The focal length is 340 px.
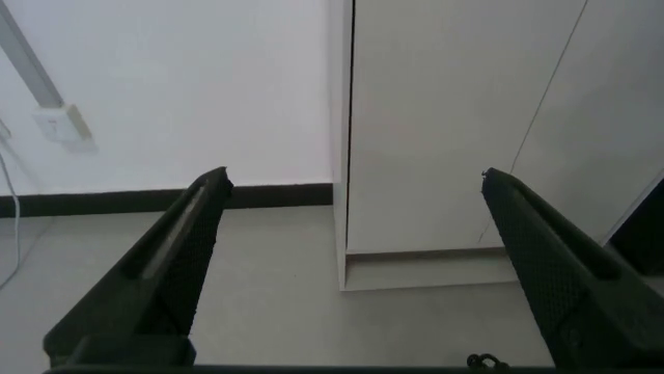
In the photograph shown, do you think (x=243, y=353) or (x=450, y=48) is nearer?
(x=450, y=48)

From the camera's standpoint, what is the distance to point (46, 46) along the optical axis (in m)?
0.661

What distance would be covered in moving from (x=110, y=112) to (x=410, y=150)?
66.6 cm

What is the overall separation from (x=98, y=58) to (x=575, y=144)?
891 mm

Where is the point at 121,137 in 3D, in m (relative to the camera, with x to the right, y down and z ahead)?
(-0.485, -0.128, 0.791)

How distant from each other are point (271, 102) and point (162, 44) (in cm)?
24.1

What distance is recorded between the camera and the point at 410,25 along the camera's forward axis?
0.395 m

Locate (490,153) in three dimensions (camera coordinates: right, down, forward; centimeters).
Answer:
(25.7, -6.2, 53.2)

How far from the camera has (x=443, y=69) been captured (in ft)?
1.422

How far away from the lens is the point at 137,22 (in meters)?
0.645

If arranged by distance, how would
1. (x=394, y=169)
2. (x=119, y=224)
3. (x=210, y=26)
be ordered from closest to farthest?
(x=394, y=169), (x=210, y=26), (x=119, y=224)

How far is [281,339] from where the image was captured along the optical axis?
703 mm

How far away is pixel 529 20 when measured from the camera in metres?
0.400

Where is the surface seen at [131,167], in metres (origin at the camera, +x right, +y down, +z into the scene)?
(-0.494, -0.061, 0.845)

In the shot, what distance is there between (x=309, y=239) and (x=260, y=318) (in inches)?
9.05

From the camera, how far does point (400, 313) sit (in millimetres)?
745

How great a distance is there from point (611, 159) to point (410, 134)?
1.150 feet

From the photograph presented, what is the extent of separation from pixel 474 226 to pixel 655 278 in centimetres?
54.5

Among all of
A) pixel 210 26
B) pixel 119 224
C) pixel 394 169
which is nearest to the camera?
pixel 394 169

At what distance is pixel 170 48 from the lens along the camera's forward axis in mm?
676

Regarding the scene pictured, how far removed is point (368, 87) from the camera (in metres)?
0.441

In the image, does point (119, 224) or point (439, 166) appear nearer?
point (439, 166)

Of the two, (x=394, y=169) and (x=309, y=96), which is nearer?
(x=394, y=169)
